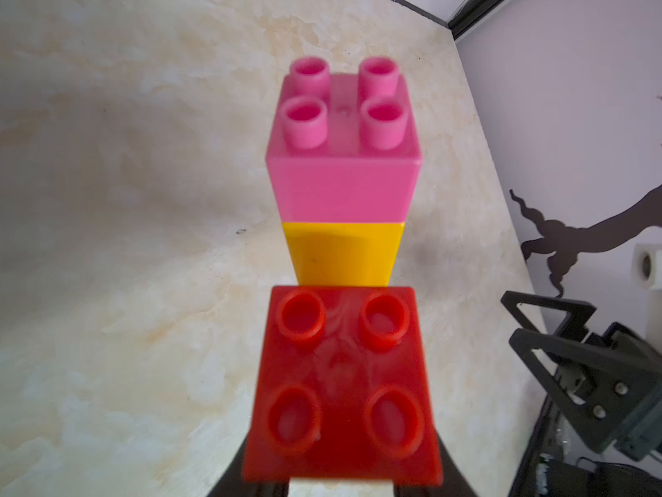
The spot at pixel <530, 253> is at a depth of 0.640 meters.
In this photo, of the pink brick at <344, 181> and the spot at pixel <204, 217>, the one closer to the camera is the pink brick at <344, 181>.
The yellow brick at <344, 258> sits 0.083 meters from the camera.
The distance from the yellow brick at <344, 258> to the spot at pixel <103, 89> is 0.210 meters.
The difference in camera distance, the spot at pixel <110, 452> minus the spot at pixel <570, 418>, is -0.044 meters.
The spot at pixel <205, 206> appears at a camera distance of 0.210 meters.
